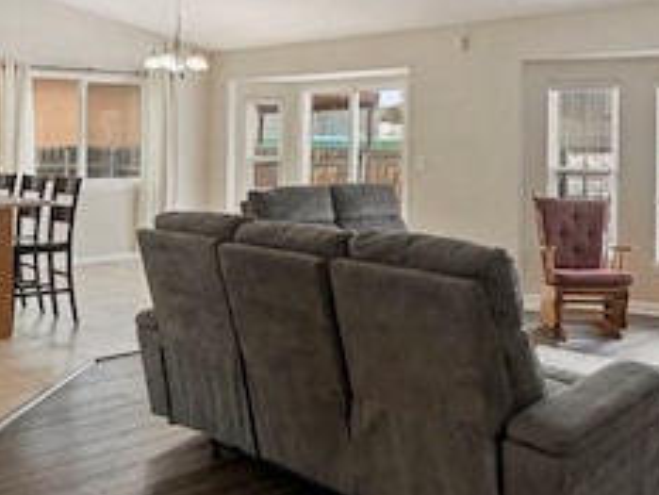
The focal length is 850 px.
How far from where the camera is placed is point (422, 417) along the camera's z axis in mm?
2876

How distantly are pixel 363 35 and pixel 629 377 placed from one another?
6313 millimetres

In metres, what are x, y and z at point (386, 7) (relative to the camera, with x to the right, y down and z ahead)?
(0.52, -2.16, 7.43)

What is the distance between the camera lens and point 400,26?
7975 mm

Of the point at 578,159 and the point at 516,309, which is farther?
the point at 578,159

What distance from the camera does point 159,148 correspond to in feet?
34.4

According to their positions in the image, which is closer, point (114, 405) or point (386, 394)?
point (386, 394)

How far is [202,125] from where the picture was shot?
11.0m

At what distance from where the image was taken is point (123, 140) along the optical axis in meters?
10.5

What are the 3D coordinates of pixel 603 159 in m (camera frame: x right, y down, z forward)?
(2.35, -0.75, 6.94)

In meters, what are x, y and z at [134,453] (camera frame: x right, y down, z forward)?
(-0.83, 0.90, 4.15)

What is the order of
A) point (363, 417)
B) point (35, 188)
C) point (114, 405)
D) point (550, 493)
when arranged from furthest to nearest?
point (35, 188)
point (114, 405)
point (363, 417)
point (550, 493)

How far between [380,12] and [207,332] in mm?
4700

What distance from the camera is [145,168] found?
10.5 meters

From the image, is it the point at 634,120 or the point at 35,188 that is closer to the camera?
the point at 634,120

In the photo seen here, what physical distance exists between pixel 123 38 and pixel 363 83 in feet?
9.57

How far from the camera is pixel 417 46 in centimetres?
798

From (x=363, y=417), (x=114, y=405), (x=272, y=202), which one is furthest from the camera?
(x=272, y=202)

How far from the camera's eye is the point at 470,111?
7.54 m

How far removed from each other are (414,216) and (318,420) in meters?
4.98

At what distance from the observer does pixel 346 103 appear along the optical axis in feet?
31.5

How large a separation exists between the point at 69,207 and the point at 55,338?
3.22 ft

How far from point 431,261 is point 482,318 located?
0.82ft
